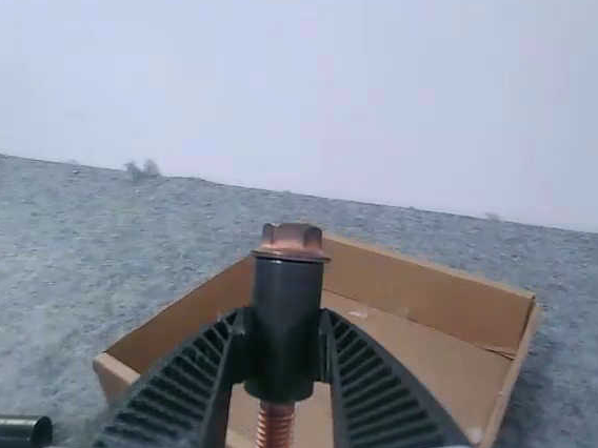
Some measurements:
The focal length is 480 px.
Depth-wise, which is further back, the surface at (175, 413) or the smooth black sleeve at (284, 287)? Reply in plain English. When the surface at (175, 413) and the smooth black sleeve at (284, 287) are compared by camera distance, the farther is the smooth black sleeve at (284, 287).
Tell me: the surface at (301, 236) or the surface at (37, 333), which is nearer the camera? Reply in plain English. Of the surface at (301, 236) and the surface at (37, 333), the one in front from the camera's view is the surface at (301, 236).
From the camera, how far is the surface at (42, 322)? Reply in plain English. The image puts the surface at (42, 322) at a depth of 283 millimetres.
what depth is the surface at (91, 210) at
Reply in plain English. In camera coordinates, the surface at (91, 210) has a depth of 403 millimetres.
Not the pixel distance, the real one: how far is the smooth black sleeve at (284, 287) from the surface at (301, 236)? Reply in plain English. Straight-line distance, the smooth black sleeve at (284, 287) to the surface at (301, 236): 14 millimetres.
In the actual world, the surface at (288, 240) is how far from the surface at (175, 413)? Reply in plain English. Measured point to point, the surface at (288, 240) and the surface at (175, 413) are 48 millimetres apart.
